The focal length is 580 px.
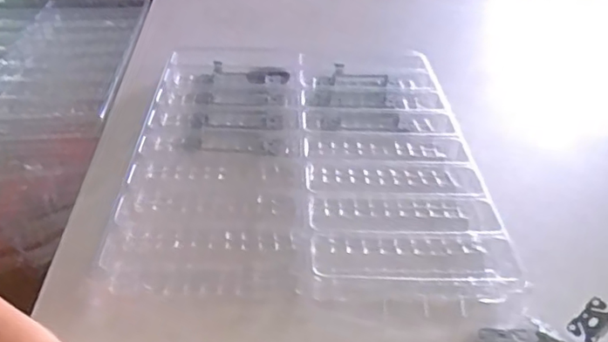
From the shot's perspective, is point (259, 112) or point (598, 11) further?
point (598, 11)

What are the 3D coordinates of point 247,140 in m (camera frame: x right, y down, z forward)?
(-0.063, -0.033, 0.638)

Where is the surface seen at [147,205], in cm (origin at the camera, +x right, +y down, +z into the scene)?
(-15.0, 3.3, 54.7)

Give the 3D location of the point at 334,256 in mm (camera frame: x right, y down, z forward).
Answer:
(26, 75, 504)

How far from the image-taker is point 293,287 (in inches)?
18.55

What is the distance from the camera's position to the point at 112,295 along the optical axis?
1.479 feet

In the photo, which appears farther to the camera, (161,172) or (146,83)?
(146,83)

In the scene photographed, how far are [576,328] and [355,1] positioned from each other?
2.363ft

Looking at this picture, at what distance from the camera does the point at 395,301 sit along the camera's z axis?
0.466 metres

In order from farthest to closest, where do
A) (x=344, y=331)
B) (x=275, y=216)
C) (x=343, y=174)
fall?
(x=343, y=174) → (x=275, y=216) → (x=344, y=331)

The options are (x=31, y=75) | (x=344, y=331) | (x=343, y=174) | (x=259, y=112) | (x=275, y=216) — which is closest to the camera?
(x=344, y=331)

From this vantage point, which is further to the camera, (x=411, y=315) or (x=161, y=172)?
(x=161, y=172)

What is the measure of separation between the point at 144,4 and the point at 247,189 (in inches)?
20.82

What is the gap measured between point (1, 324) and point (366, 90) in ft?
1.714

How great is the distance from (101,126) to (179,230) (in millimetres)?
237

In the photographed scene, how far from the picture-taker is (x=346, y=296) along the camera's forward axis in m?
0.459

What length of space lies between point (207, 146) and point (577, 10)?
2.345ft

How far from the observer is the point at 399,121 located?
68.7cm

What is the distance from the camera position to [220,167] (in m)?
0.594

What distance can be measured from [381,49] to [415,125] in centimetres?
21.0

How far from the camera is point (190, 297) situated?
1.488 ft

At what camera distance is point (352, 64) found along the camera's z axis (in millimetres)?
779

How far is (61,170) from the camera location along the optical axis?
74.4 cm
